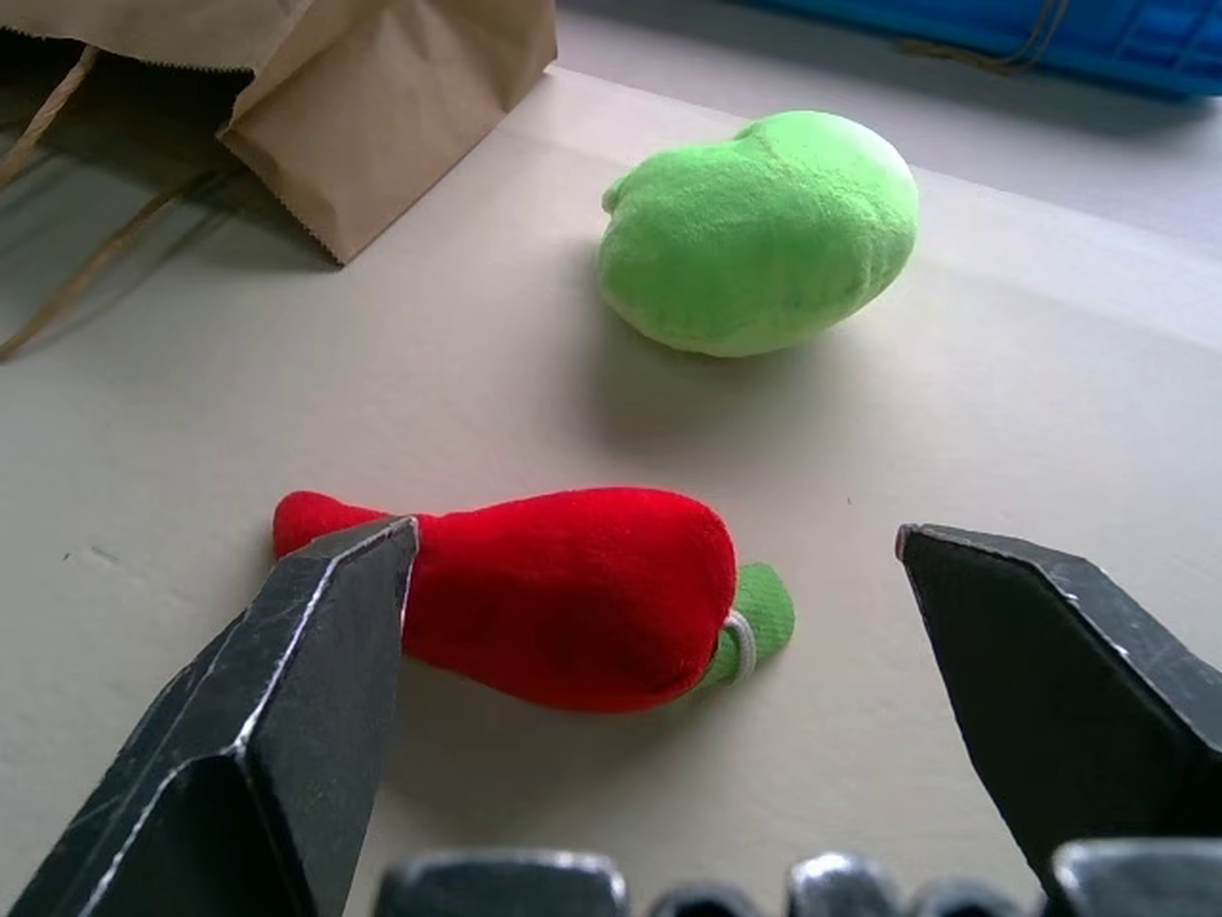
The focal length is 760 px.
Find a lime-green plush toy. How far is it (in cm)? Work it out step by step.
Pixel: (745, 243)
Edges: (602, 290), (915, 186)
Span in the image = √((915 − 602)² + (290 − 186)²) = 330 px
Real span ≈ 8.9 cm
Depth = focal length × real span ÷ span in the image = 760 × 8.9 ÷ 330 = 20.5 cm
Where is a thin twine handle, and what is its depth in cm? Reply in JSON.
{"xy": [128, 230], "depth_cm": 23.7}
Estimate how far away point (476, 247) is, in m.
0.242
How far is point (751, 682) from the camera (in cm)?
15.6
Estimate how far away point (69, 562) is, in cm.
17.4
